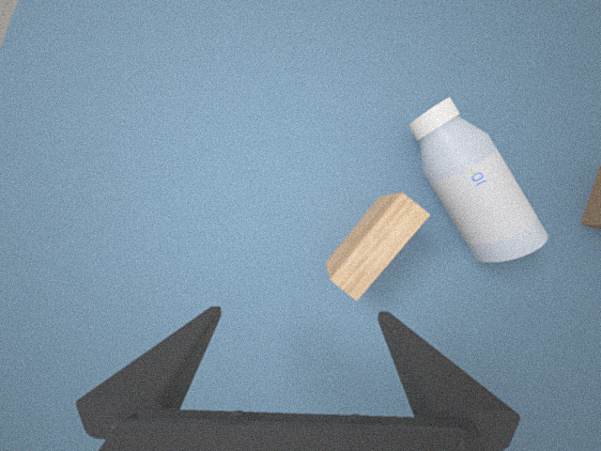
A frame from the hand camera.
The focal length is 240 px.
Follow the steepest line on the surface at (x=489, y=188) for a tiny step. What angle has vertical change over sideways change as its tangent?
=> approximately 11 degrees
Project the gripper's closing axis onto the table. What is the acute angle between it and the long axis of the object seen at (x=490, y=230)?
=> approximately 56 degrees
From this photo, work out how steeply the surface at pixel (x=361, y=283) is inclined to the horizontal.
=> approximately 0 degrees
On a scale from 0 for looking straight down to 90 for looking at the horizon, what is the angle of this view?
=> approximately 5 degrees
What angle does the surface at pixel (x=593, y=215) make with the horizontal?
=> approximately 90 degrees
